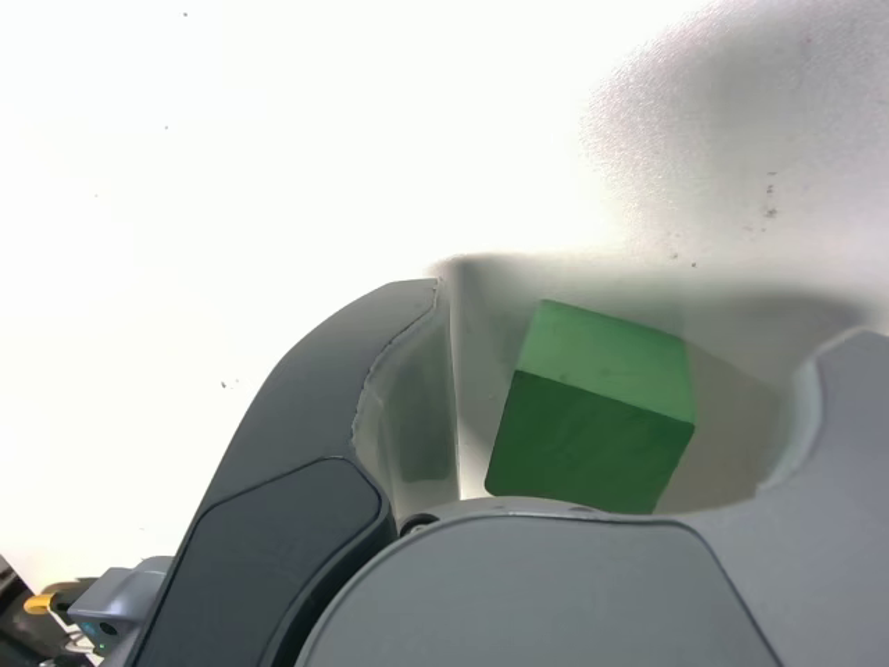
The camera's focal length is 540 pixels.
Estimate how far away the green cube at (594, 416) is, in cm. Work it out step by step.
Actual span ≈ 4.0 cm
Edges: (508, 393), (687, 442)
Apparent span = √((687 - 508)² + (442 - 393)²) = 186 px
Distance = focal length · actual span / apparent span = 540 · 4.0 / 186 = 11.6 cm
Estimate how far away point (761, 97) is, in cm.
11.6
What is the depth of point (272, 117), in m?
0.15
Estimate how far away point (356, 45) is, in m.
0.14
